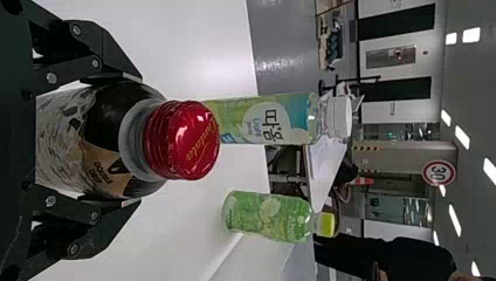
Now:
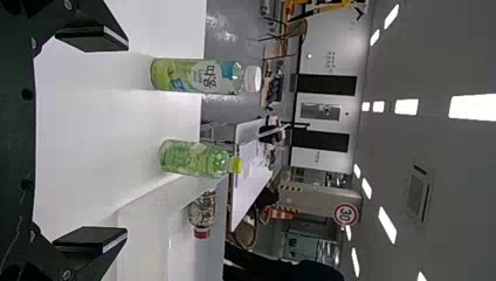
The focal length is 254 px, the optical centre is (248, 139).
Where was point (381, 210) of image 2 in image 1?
[487, 162]
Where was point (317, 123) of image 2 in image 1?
[388, 71]
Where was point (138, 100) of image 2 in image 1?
hidden
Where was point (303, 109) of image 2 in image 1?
[369, 59]
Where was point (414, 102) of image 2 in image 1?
out of view
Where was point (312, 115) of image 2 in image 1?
[381, 63]
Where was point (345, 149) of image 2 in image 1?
[427, 94]
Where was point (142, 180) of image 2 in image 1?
[208, 258]
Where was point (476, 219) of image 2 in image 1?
out of view
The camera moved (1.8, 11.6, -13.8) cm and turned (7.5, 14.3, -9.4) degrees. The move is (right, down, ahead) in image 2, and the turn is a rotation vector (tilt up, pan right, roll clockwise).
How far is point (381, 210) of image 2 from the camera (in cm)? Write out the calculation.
Same point in image 1: (487, 162)
Lens distortion: small
With the camera's turn undone = (487, 162) rotated by (-7.5, -14.3, 9.4) degrees = (385, 218)
Disparity in y = 218 - 210 = 8 px, too small to triangulate
Depth by eye ≈ 538.0 cm
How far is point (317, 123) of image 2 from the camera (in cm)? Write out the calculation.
Same point in image 1: (388, 71)
Lens distortion: small
With the camera's turn undone = (388, 71) rotated by (-7.5, -14.3, 9.4) degrees = (318, 126)
Disparity in y = 126 - 123 = 3 px, too small to triangulate
Depth by eye ≈ 844.9 cm
